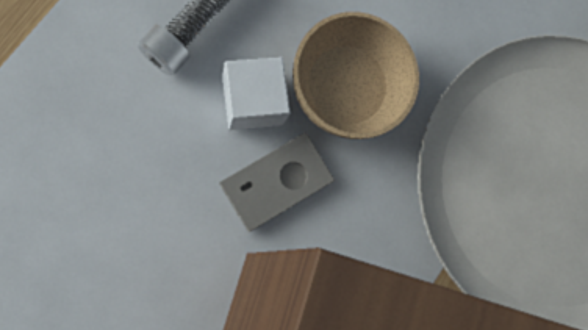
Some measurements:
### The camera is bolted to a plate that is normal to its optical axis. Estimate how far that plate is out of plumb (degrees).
about 78 degrees

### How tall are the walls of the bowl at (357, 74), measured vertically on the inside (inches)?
about 1.0 in

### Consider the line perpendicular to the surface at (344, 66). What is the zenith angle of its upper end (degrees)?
about 0 degrees

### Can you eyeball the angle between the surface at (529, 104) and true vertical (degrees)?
about 90 degrees

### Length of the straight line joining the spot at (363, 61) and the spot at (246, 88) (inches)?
about 3.8 in

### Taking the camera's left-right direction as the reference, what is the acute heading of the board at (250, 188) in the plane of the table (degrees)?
about 31 degrees

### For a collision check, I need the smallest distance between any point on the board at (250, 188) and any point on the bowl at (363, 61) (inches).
about 0.4 in

